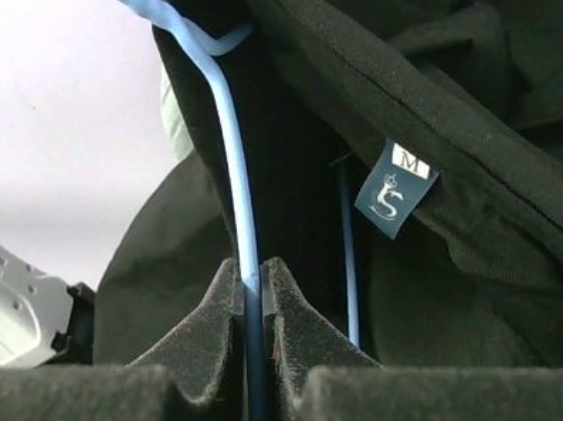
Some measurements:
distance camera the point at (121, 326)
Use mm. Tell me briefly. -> Looking through the camera, the point at (121, 326) is about 368 millimeters away.
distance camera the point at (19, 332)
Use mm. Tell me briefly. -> Looking through the camera, the point at (19, 332) is about 385 millimeters away.
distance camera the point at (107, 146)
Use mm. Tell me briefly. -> Looking through the camera, the point at (107, 146) is about 681 millimeters away.
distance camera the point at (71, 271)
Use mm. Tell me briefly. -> Looking through the camera, the point at (71, 271) is about 734 millimeters away.
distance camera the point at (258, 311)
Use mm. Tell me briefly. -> Looking through the camera, the point at (258, 311) is about 109 millimeters away.
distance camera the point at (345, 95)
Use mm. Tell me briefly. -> Looking through the camera, the point at (345, 95) is about 137 millimeters away.
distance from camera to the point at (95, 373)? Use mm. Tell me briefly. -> The estimated depth of the point at (95, 373) from the camera is 34 millimeters.
